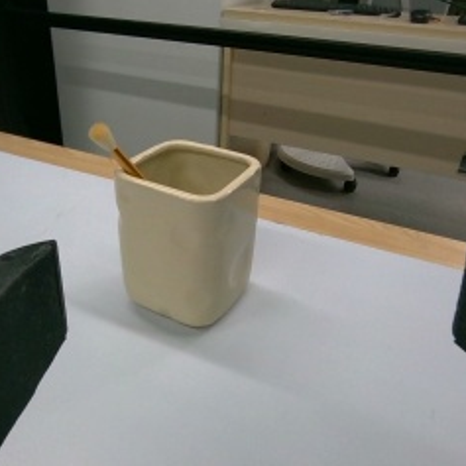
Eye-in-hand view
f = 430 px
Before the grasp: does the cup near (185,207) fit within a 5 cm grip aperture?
No
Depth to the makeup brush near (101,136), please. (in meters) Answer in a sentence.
The makeup brush near (101,136) lies at roughly 0.256 m from the camera.
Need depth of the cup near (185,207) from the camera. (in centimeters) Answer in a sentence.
The cup near (185,207) has a depth from the camera of 25.0 cm.
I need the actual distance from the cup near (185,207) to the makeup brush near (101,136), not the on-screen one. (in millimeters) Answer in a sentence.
distance from the cup near (185,207) to the makeup brush near (101,136) is roughly 67 mm
